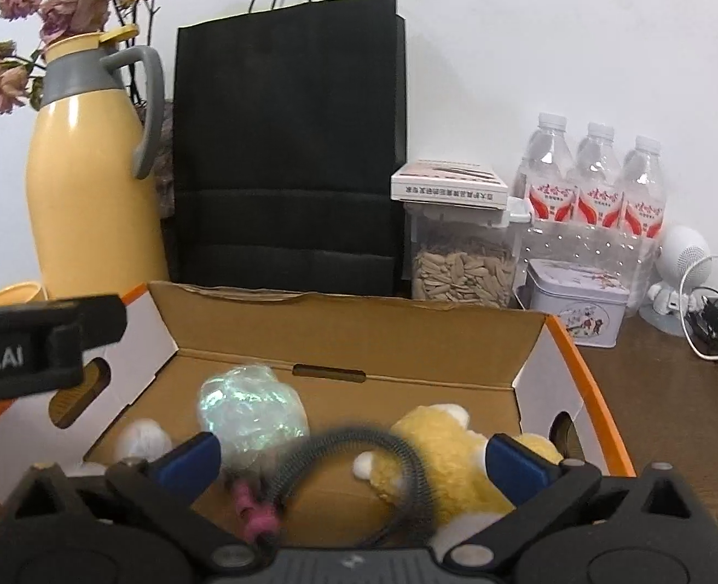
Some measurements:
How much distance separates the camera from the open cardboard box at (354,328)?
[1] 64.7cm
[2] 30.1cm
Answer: 2
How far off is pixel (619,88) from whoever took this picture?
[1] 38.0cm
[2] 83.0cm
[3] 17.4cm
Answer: 1
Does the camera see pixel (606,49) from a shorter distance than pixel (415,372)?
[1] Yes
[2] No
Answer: 2
